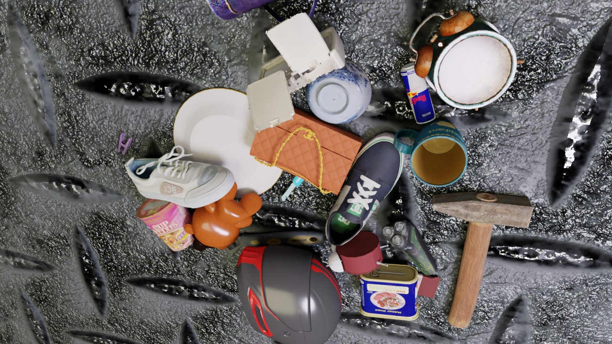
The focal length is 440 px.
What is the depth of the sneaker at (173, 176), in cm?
82.6
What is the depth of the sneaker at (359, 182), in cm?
77.9
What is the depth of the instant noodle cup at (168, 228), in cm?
91.6
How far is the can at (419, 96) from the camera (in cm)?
69.8
